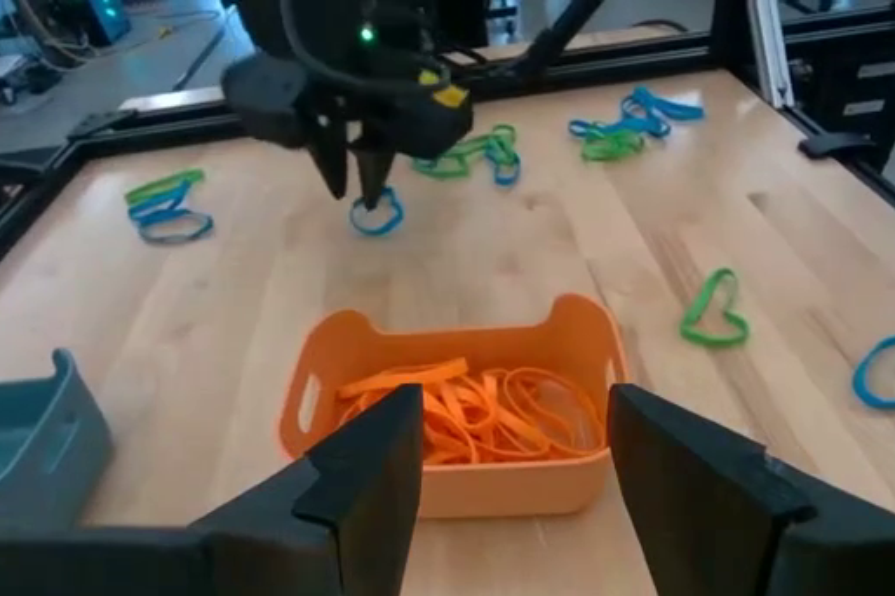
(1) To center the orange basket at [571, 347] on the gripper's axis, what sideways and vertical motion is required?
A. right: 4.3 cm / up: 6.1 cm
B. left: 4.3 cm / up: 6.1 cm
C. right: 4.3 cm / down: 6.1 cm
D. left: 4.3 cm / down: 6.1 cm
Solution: C
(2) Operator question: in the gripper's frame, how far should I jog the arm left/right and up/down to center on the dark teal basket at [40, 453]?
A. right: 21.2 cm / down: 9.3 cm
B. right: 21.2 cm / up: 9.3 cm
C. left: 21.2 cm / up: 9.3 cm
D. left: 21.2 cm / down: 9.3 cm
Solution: D
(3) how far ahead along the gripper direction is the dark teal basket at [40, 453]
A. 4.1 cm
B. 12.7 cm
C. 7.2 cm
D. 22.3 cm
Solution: B
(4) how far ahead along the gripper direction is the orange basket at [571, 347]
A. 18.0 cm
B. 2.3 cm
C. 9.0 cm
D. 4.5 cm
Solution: A
